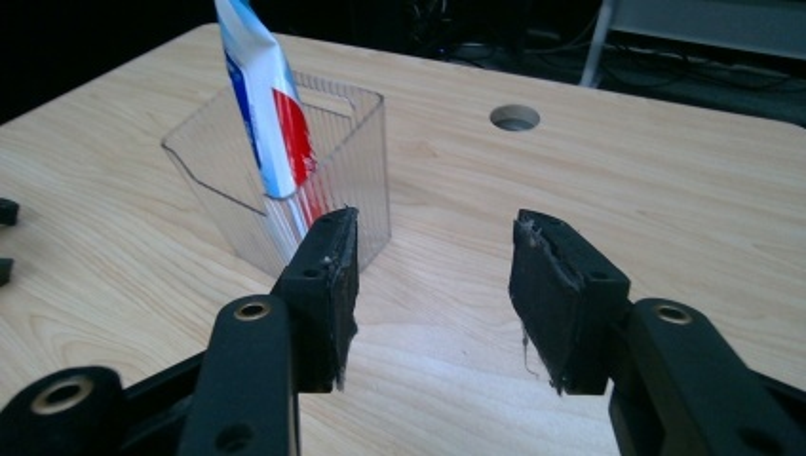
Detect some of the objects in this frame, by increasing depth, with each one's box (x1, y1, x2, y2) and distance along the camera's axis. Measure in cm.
- toothpaste tube: [215, 0, 316, 198]; 25.1 cm
- clear plastic container: [163, 72, 392, 277]; 27.3 cm

